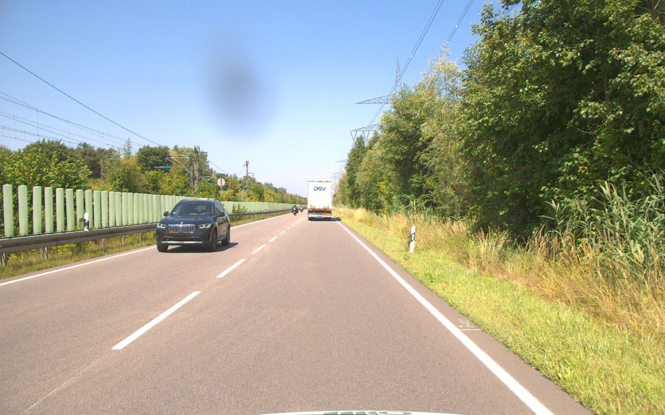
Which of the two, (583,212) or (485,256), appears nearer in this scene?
(583,212)

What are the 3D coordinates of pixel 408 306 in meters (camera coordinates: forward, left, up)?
(8.63, -1.09, -1.51)

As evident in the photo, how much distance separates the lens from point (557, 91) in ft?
45.0

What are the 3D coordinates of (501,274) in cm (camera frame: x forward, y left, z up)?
(1254, -366, -150)

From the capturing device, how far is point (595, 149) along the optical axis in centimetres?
1271

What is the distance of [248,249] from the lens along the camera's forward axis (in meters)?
19.3

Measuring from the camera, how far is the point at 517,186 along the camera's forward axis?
15.9m

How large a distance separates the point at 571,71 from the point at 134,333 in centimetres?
1141

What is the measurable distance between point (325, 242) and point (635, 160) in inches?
539

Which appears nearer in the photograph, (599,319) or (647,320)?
(647,320)

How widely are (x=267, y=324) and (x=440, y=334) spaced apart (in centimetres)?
220

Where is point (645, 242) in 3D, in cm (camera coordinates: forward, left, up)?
(880, -484, -58)

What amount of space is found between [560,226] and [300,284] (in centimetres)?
794

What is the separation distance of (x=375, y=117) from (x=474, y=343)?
124 feet

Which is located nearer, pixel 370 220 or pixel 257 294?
pixel 257 294

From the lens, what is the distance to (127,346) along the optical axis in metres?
5.98

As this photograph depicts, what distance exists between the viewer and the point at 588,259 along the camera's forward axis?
9398mm

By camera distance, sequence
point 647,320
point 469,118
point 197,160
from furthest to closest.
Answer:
point 197,160, point 469,118, point 647,320

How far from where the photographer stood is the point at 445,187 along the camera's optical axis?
2879 centimetres

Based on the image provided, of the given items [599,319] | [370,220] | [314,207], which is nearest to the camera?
[599,319]

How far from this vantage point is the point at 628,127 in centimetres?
1341

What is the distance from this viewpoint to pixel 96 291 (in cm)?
981

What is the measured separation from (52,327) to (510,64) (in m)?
11.5
